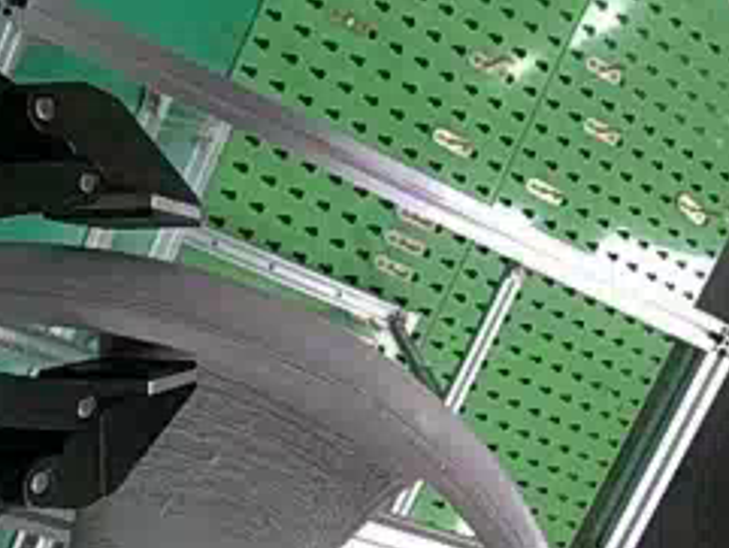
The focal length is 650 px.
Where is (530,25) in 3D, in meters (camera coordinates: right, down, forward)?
(0.301, -0.447, 1.153)

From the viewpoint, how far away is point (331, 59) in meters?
1.131

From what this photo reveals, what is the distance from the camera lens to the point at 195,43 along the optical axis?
0.809 metres

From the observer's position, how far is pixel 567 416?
1.293 m

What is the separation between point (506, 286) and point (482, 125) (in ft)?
1.663

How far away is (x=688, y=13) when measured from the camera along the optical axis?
117.2cm

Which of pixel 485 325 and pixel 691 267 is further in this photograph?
pixel 691 267

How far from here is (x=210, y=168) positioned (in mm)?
1130

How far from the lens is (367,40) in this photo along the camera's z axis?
1.132 metres

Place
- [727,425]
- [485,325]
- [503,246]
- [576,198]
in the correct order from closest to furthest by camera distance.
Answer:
[503,246], [485,325], [576,198], [727,425]

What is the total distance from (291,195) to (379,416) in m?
1.031

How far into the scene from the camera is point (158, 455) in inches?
6.77

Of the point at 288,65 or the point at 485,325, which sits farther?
the point at 288,65

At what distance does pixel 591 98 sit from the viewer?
118.3 centimetres

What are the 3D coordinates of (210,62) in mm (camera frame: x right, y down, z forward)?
(-202, -285, 926)

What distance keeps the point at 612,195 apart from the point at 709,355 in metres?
0.902

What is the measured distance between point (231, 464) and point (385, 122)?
1036mm

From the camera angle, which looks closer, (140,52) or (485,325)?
(140,52)

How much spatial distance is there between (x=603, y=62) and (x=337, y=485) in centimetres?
118.5

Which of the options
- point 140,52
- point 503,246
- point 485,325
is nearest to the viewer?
point 140,52

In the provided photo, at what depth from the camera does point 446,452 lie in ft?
0.525

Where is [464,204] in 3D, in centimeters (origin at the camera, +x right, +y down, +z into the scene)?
(5.4, -3.7, 34.4)

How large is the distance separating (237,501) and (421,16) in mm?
1089
